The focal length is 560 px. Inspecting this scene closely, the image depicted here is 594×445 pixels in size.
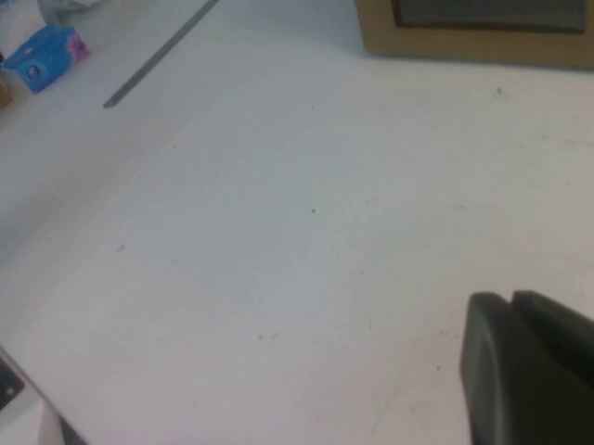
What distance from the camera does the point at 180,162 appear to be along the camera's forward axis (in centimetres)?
47.5

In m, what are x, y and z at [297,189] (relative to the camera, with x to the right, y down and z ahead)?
(0.006, -0.028, 0.393)

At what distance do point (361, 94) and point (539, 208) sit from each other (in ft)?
0.638

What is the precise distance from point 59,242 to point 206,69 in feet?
0.819

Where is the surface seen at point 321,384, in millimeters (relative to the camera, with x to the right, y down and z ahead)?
(15, 75, 272)

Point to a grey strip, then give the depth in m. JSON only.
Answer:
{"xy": [159, 56], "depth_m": 0.668}

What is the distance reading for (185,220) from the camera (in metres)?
0.413

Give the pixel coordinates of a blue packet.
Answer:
(44, 57)

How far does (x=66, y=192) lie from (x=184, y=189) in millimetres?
131

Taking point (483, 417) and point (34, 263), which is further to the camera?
point (34, 263)

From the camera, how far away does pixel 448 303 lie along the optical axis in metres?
0.281

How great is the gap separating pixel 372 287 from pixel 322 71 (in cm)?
26.6

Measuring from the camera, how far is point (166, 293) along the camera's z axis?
36.2cm

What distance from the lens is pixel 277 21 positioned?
0.625m

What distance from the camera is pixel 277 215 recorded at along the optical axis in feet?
1.246

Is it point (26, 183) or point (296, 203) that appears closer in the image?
point (296, 203)

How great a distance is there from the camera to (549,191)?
1.026 feet

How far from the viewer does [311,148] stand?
42.3cm

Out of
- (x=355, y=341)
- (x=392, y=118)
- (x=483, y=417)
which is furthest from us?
(x=392, y=118)
